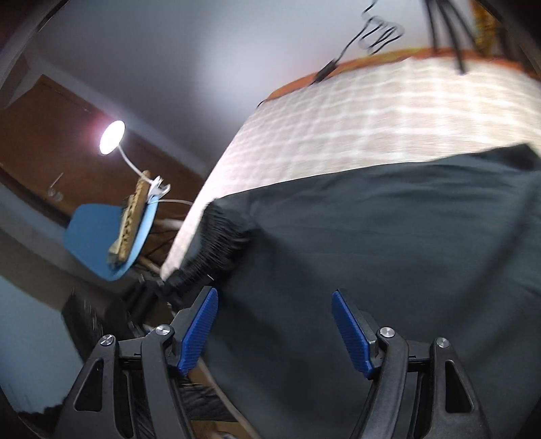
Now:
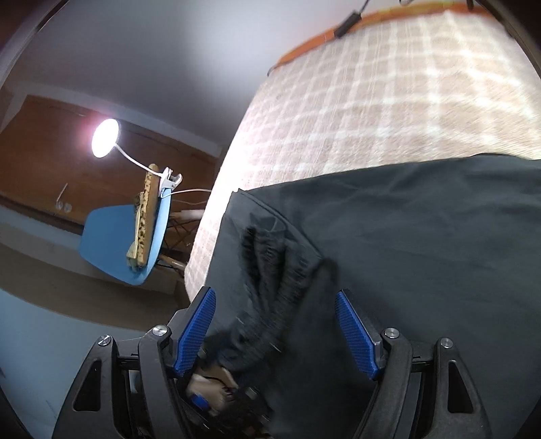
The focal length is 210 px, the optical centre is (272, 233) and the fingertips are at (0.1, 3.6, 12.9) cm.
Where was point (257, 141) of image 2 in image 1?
[238, 162]
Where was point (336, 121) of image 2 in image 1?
[295, 149]
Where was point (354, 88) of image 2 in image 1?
[315, 125]
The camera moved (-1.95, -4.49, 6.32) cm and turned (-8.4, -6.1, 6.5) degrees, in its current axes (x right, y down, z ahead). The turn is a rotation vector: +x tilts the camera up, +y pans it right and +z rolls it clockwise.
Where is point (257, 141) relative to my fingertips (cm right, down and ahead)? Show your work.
In image 1: (238, 162)
Lens distortion: too large to triangulate
Depth by eye ≈ 30.1 cm
Right of the camera ≈ -2.2 cm
Down from the camera ≈ -14.2 cm
Offset = (right, down, depth) − fingertips = (-2.2, -14.2, 30.1) − (0.1, 3.6, 12.9) = (-2.3, -17.8, 17.2) cm
Between the fingers? no
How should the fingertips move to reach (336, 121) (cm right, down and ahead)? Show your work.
In image 1: (295, 149)
Lens distortion: too large to triangulate
Depth by eye ≈ 18.3 cm
Right of the camera ≈ 6.5 cm
Down from the camera ≈ -11.3 cm
Offset = (right, down, depth) − fingertips = (6.5, -11.3, 18.3) − (0.1, 3.6, 12.9) = (6.4, -14.9, 5.4) cm
Between the fingers? no
